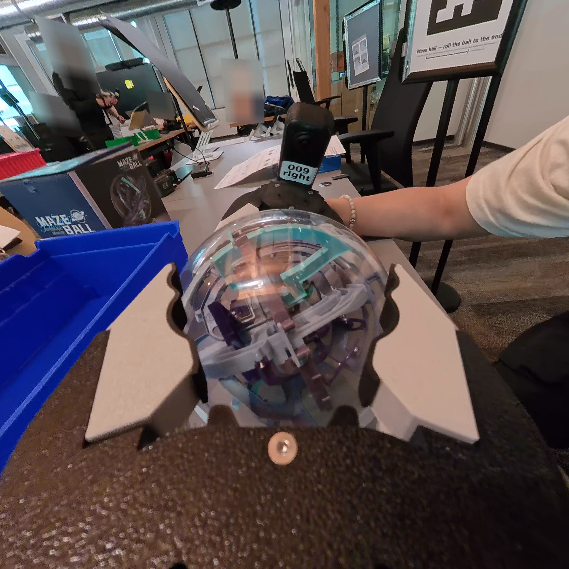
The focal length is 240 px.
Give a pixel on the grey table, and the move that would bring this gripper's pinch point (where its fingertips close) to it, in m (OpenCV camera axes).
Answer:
[197,209], offset (-0.234, -0.187, 0.489)

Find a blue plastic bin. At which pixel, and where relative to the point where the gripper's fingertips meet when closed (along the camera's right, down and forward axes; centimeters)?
[77, 292], offset (-31.6, 2.7, 21.2)

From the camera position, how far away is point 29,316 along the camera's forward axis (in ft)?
1.001

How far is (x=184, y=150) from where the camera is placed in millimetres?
3780

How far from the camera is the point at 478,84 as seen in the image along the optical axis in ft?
9.522

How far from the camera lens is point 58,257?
34.0 cm

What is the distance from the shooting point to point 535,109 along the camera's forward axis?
7.793 feet

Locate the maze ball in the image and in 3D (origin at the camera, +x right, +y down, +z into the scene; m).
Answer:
(283, 314), at (-0.001, 0.015, 0.119)

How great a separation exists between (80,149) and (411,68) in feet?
13.686

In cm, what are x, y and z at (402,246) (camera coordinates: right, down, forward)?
(79.2, -25.7, 160.9)

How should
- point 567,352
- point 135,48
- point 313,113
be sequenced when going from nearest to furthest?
point 313,113
point 567,352
point 135,48

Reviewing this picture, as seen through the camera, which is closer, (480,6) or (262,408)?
(262,408)

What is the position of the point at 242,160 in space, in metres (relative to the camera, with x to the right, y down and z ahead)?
(-0.188, -0.556, 1.072)

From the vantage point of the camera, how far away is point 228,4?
10.059 ft

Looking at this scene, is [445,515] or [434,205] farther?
[434,205]

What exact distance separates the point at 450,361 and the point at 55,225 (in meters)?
0.614

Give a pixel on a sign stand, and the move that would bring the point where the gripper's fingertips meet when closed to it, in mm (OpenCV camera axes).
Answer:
[455,40], offset (396, -549, 398)

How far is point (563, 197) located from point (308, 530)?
41.4cm

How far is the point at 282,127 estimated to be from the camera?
1.572m

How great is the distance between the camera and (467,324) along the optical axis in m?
1.093

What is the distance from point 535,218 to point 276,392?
0.393 metres

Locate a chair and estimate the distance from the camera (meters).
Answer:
[385,123], 1.162 meters
